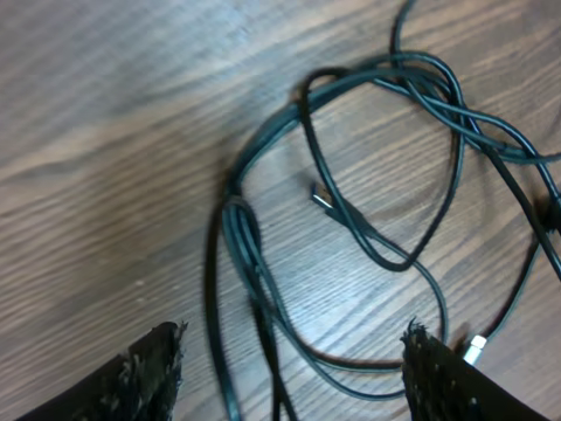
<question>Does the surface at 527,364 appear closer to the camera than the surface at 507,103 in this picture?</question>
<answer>No</answer>
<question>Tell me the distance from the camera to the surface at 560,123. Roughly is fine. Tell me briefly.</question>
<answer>About 23 cm.</answer>
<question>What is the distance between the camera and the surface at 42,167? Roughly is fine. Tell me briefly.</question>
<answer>Approximately 19 cm.</answer>
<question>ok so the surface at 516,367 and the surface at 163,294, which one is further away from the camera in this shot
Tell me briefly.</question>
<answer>The surface at 516,367 is further away.</answer>
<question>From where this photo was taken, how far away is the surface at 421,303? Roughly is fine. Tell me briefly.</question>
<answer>Depth: 25 cm.</answer>
